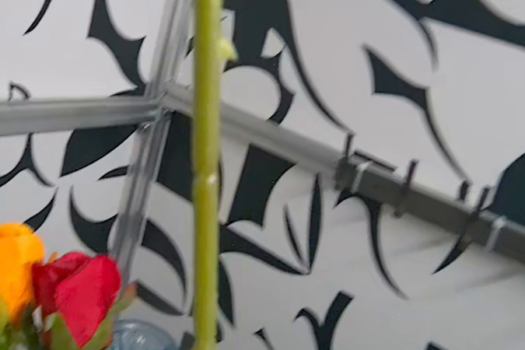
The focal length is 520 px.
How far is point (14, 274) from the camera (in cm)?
31.1
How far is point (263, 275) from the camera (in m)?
0.768
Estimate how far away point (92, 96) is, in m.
0.735
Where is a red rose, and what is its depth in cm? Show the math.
Position in the image: (79, 283)
Edges: (52, 261), (107, 315)
Span in pixels = sqrt((107 - 52)^2 + (315 - 261)^2) = 77 px
Physical span ≈ 4.4 cm
Distance = focal length * physical span / span in pixels = 520 * 4.4 / 77 = 29.7 cm
